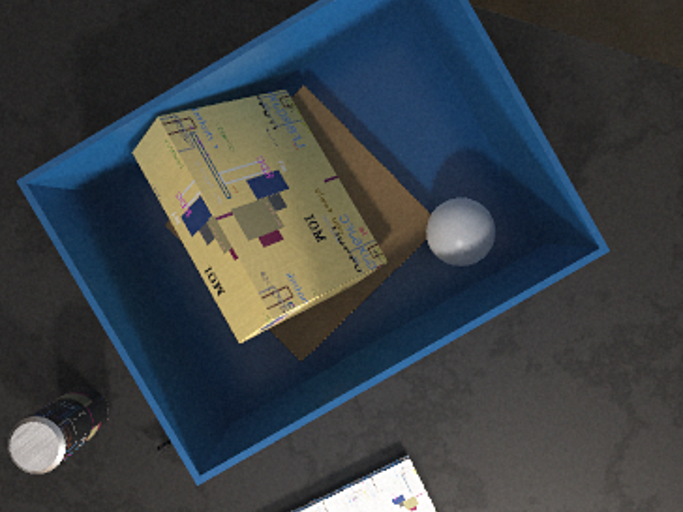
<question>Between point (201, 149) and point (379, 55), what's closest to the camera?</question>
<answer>point (201, 149)</answer>
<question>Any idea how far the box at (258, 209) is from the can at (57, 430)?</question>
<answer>27.1 centimetres</answer>
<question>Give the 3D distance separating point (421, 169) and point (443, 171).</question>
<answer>2.4 centimetres</answer>
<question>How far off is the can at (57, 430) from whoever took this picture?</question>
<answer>68.0 centimetres</answer>
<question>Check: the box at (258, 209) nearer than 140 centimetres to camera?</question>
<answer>yes</answer>
